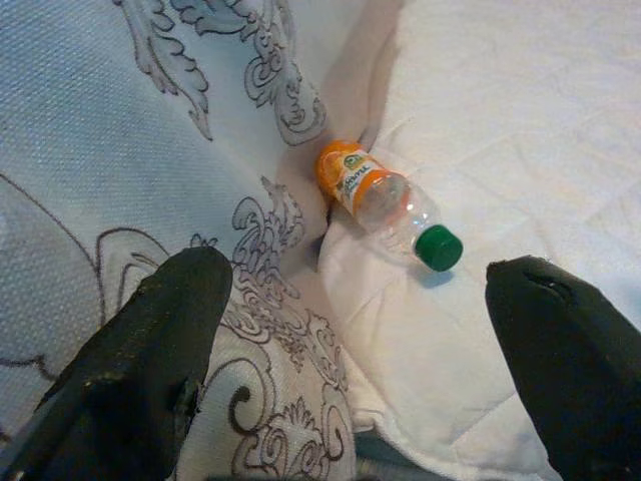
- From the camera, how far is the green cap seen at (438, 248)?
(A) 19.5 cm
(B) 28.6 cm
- (B)
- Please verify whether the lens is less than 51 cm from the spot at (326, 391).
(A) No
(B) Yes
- (B)
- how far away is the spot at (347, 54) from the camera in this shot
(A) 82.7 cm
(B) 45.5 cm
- (B)
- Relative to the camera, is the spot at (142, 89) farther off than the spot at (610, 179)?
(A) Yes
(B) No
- (B)
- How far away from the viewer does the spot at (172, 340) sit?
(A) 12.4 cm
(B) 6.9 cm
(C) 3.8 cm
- (B)
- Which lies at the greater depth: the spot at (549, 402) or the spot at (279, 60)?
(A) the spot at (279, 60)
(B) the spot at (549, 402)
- (A)
